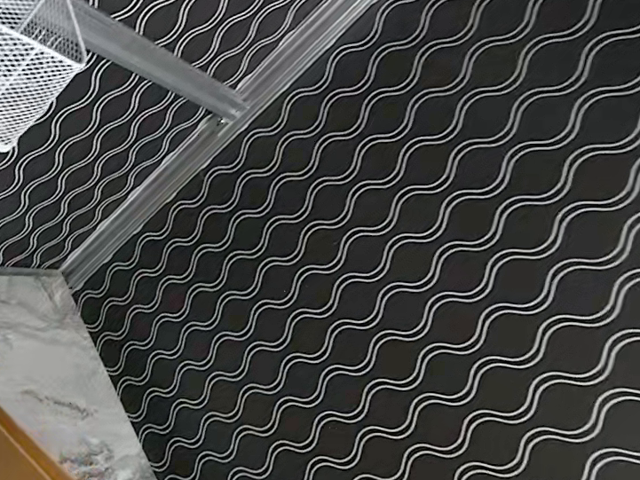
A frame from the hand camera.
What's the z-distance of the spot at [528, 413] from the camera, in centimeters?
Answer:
76 centimeters
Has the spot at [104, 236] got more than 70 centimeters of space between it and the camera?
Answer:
yep
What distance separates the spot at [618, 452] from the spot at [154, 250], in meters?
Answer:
0.65 meters
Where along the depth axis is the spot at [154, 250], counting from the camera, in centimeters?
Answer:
98 centimeters
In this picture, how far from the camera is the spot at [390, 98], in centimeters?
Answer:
86 centimeters
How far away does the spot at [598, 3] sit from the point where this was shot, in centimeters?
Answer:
79 centimeters
